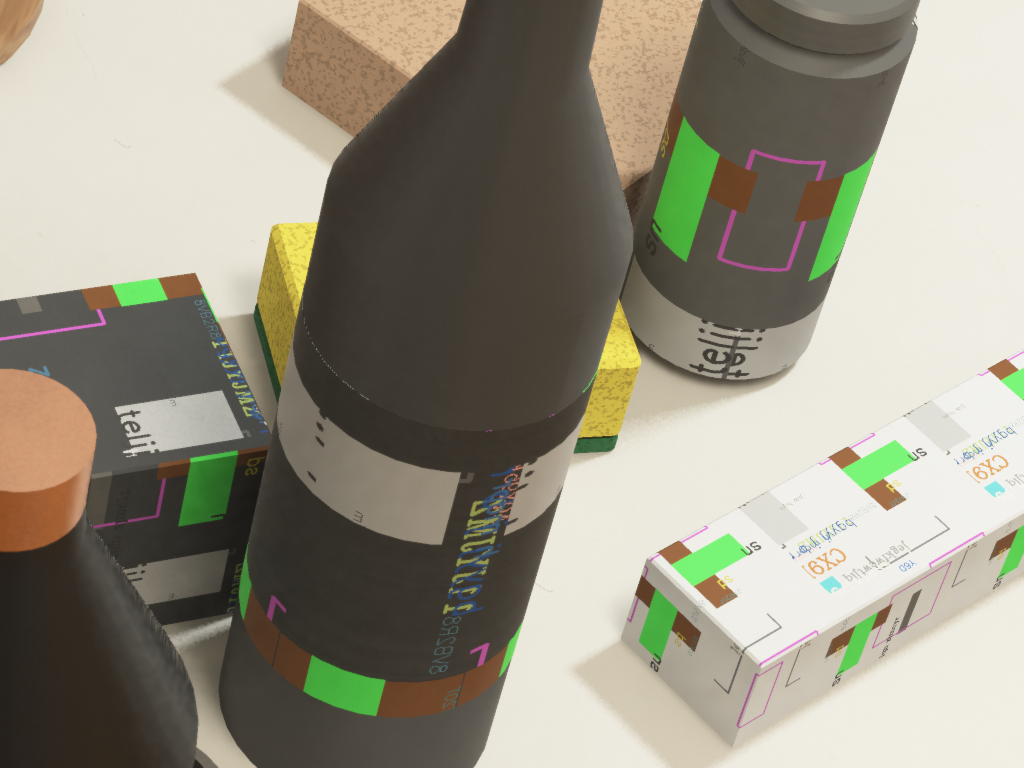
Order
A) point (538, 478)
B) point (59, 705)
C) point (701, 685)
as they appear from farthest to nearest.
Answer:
point (701, 685) → point (538, 478) → point (59, 705)

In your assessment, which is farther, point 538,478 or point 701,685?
point 701,685

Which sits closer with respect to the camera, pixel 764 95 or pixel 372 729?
pixel 372 729

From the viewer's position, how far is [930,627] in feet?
3.73

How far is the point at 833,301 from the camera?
1.23 meters

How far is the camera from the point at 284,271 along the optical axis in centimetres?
113.5

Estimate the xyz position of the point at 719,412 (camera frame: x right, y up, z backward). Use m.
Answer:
(0.063, -0.009, -1.183)

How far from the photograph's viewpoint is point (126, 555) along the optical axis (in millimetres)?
1051

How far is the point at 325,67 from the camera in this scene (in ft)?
4.03

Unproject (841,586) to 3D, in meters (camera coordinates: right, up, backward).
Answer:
(0.092, -0.057, -1.091)

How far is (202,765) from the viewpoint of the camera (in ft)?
3.07

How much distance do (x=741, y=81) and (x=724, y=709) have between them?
178mm

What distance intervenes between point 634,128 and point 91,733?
520mm

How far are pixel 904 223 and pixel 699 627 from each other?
9.00 inches

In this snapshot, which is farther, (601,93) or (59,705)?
(601,93)

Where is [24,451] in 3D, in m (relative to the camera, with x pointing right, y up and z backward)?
(-0.086, -0.012, -0.693)

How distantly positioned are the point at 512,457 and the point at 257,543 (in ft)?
0.30

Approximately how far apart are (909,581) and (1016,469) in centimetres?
6.0

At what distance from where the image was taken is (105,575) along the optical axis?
723 mm

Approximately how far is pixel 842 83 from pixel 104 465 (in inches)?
9.40

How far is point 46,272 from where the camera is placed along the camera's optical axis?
116.9cm

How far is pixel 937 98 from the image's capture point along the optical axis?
4.288 feet

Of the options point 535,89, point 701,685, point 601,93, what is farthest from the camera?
point 601,93
